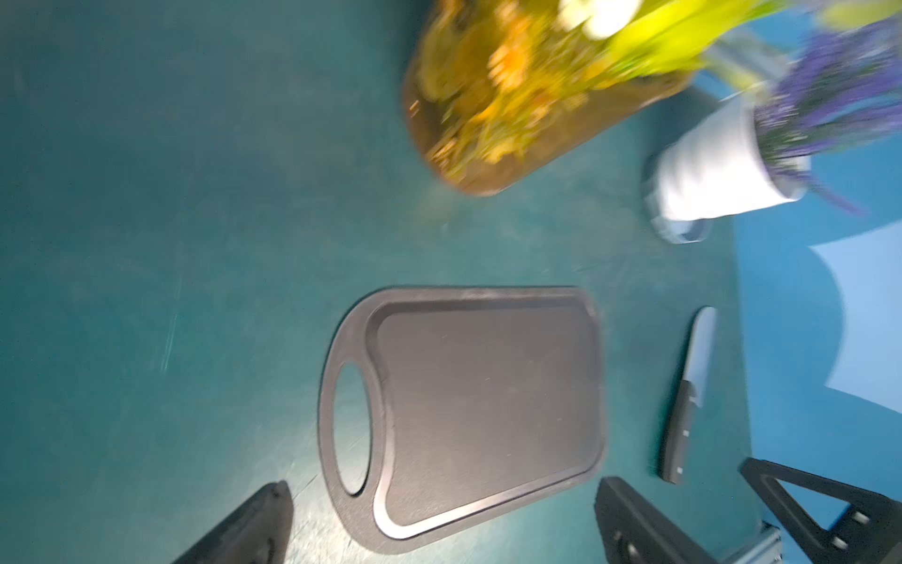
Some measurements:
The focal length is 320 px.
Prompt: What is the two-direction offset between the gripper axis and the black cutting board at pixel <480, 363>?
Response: right by 1.3 inches and down by 3.9 inches

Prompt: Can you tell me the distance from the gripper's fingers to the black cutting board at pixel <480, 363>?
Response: 8.2 inches

